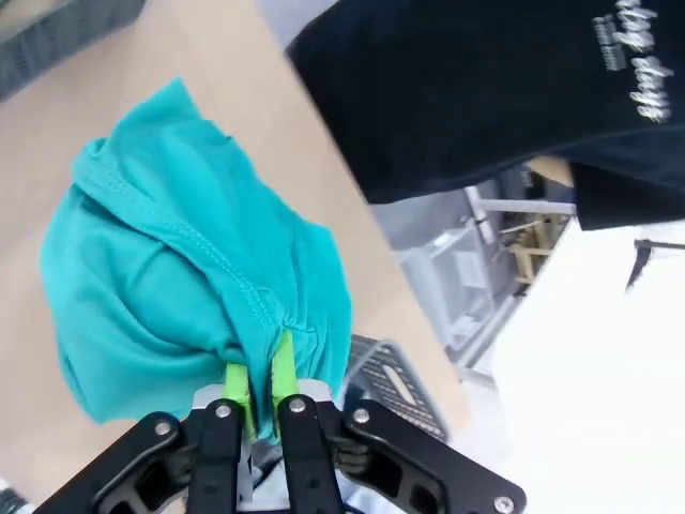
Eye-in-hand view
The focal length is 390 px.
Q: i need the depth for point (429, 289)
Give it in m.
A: 1.72 m, roughly.
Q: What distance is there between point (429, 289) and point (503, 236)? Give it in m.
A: About 0.81 m, straight-line.
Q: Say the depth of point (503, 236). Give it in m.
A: The camera is 2.21 m from point (503, 236).
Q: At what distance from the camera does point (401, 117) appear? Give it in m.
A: The depth is 0.46 m.
